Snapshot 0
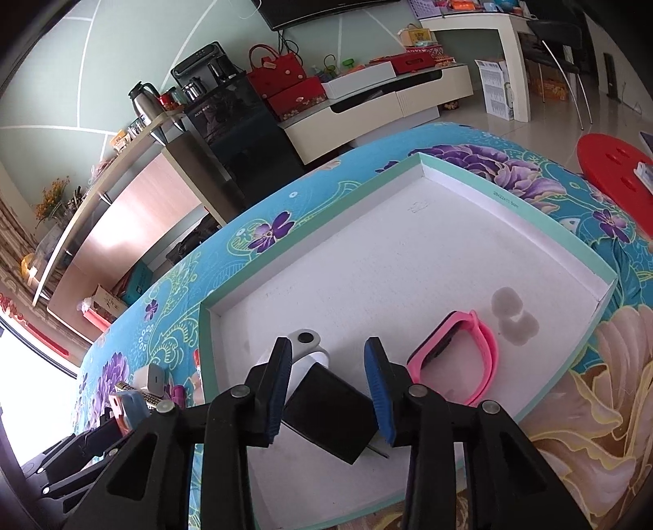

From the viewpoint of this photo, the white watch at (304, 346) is 14 centimeters away.
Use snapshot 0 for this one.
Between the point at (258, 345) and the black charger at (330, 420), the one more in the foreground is the black charger at (330, 420).
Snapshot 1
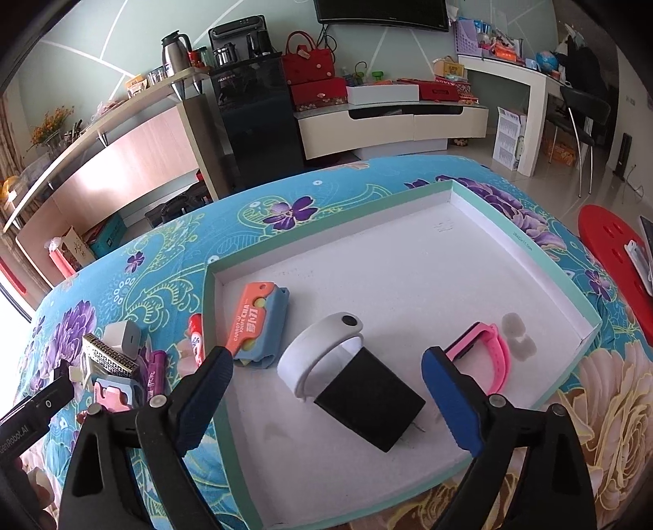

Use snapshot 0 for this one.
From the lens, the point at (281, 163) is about 112 centimeters away.
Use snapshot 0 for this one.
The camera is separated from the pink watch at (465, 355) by 13 centimeters.
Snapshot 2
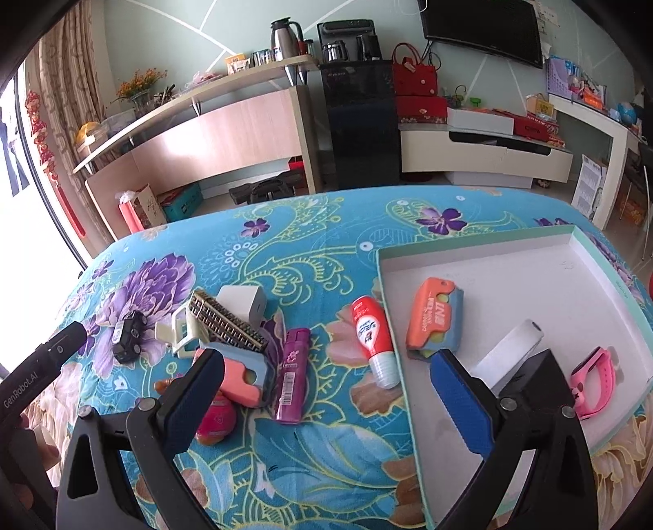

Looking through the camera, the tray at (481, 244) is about 22 centimeters away.
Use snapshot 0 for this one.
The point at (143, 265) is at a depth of 149 centimeters.
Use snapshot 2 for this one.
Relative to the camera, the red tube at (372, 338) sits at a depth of 18 centimeters.
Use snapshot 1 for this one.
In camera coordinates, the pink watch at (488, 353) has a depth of 15 centimeters.
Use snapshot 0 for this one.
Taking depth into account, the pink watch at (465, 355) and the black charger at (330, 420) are 9 centimeters apart.
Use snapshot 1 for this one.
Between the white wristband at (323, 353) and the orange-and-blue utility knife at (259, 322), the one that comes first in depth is the white wristband.
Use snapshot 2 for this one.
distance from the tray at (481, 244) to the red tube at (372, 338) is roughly 16 centimeters
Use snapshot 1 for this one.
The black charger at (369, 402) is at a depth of 12 centimeters.
